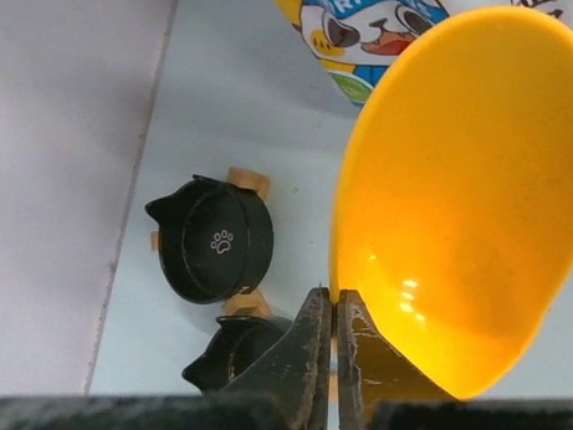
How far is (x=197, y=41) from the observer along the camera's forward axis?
2.154 ft

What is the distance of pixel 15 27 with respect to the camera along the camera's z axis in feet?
1.89

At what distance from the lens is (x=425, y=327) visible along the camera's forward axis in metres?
0.17

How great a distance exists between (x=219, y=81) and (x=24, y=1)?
8.08 inches

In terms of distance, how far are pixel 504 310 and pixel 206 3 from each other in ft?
1.94

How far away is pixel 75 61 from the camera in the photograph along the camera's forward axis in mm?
631

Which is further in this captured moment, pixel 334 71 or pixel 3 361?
pixel 3 361

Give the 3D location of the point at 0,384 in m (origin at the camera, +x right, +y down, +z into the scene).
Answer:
(-0.333, 0.200, 0.657)

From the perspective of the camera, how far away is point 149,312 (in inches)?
26.49

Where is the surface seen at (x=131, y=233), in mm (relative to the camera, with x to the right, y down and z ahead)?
(-195, 24, 704)

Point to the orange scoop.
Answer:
(472, 188)

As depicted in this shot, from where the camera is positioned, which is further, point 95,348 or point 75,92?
point 95,348

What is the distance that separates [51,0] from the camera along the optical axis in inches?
23.47

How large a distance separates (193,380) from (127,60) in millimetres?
393

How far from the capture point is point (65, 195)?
2.178 ft

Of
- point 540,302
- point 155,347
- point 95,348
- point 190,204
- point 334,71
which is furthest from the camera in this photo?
point 95,348

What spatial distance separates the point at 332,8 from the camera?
270 mm

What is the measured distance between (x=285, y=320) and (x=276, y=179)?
0.478 feet
